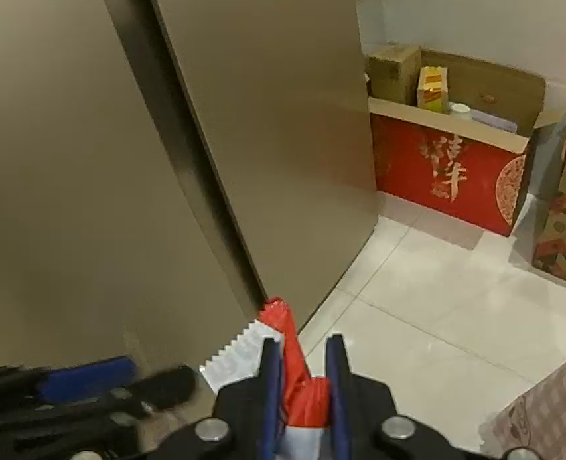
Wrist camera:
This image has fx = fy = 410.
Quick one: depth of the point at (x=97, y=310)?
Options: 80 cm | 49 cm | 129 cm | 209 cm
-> 49 cm
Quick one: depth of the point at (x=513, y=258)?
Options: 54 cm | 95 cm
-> 95 cm
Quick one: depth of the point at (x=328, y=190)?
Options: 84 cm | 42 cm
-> 84 cm
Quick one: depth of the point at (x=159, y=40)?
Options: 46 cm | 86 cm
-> 46 cm
